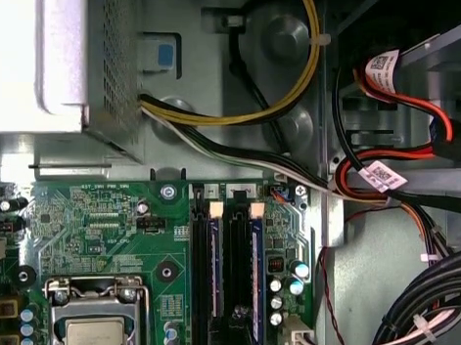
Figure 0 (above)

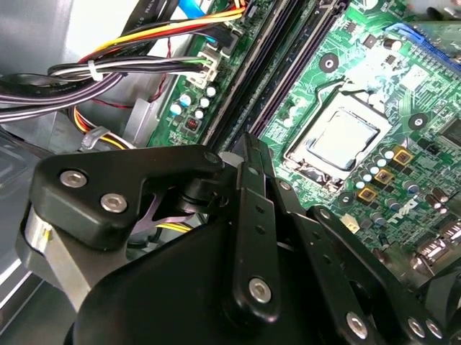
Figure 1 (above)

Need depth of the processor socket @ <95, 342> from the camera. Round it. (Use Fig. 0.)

8 inches.

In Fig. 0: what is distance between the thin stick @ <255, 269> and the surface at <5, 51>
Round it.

6 inches.

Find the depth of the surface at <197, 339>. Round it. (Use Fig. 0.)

8 inches.

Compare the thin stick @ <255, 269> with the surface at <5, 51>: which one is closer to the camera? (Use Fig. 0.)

The surface at <5, 51>.

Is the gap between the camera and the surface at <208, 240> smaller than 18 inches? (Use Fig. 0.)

Yes.

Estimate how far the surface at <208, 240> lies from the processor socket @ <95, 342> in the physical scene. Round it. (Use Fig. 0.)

3 inches.

